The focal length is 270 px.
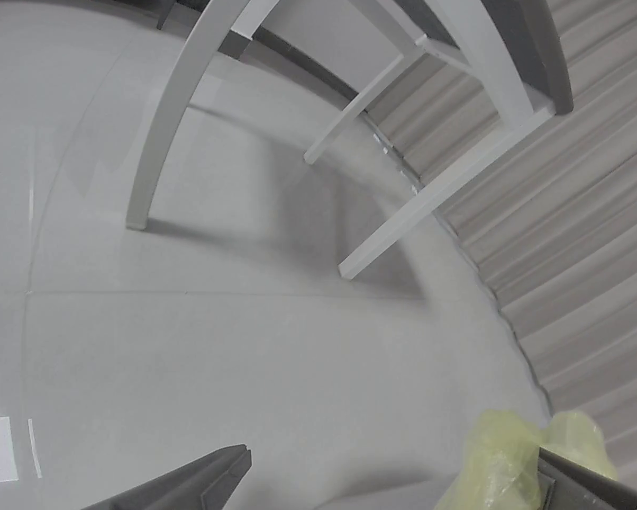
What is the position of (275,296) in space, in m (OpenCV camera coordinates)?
(-0.058, 0.054, 0.367)

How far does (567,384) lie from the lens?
2.697 feet

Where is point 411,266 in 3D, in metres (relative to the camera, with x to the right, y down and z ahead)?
(0.257, 0.026, 0.739)

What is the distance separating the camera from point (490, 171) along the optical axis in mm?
1279

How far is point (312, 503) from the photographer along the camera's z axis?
20.4cm

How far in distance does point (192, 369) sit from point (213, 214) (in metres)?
0.226

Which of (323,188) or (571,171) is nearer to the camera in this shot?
(323,188)

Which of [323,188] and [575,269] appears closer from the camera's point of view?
[323,188]

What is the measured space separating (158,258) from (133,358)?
0.118m

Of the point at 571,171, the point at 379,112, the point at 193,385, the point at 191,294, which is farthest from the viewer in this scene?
the point at 379,112

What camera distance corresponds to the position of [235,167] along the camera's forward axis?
0.506 m

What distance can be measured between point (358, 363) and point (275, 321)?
140 mm

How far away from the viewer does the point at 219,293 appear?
0.318 m

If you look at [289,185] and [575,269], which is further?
[575,269]

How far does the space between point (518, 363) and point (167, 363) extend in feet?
4.121

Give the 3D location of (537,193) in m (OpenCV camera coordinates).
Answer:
(1.027, -0.348, 1.076)

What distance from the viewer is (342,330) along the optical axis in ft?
1.319

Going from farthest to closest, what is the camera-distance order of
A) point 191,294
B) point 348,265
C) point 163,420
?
point 348,265
point 191,294
point 163,420

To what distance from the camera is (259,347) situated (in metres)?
0.301

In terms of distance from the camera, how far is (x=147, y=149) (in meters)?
0.245

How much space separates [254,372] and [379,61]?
7.415 ft

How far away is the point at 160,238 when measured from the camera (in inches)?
12.41

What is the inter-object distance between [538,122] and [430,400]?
479 millimetres
